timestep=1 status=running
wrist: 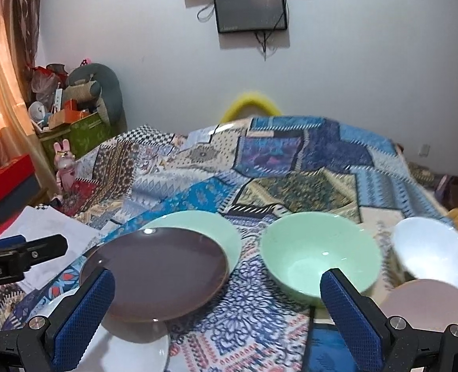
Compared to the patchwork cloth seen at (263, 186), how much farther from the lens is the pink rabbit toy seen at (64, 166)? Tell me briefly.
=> I'd say 35.5 cm.
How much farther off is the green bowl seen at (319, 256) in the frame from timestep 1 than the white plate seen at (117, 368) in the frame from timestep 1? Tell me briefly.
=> It's 11.8 cm deeper.
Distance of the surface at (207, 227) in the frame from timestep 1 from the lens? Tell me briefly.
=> 39.0 cm from the camera.
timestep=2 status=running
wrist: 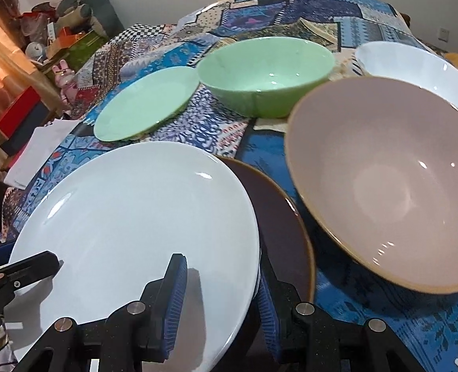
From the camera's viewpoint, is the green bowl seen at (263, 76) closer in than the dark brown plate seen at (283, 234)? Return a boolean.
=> False
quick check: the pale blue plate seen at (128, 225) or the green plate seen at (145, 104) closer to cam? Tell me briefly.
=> It's the pale blue plate.
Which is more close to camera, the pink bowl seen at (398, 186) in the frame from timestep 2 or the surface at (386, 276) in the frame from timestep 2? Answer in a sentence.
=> The closer one is the surface at (386, 276) in the frame from timestep 2.
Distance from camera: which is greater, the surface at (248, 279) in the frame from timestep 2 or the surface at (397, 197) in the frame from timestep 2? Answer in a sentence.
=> It would be the surface at (397, 197) in the frame from timestep 2.
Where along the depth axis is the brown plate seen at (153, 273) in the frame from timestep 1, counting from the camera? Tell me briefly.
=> Maybe 29.1 cm.
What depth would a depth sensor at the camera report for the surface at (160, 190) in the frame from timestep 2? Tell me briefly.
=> Roughly 16.2 cm from the viewpoint.
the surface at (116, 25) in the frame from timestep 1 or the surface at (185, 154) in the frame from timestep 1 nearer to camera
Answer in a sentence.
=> The surface at (185, 154) in the frame from timestep 1 is in front.
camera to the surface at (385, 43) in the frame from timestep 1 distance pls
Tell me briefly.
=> 107.8 cm.
